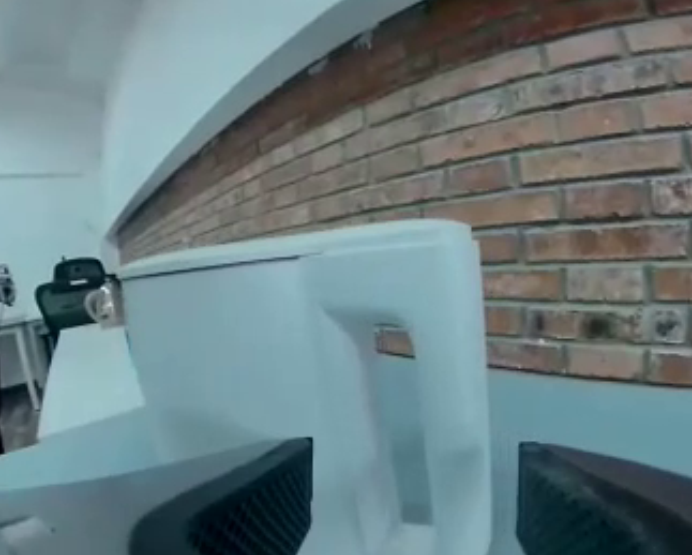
[INFO] farther of point x=294, y=196 and point x=519, y=211: point x=294, y=196
[INFO] point x=536, y=403 depth estimate (m): 0.363
[INFO] depth order point x=615, y=33 vs point x=262, y=84 - farther: point x=262, y=84
[INFO] camera depth of point x=440, y=136 (m): 0.532
[INFO] depth at point x=523, y=144 (m): 0.427
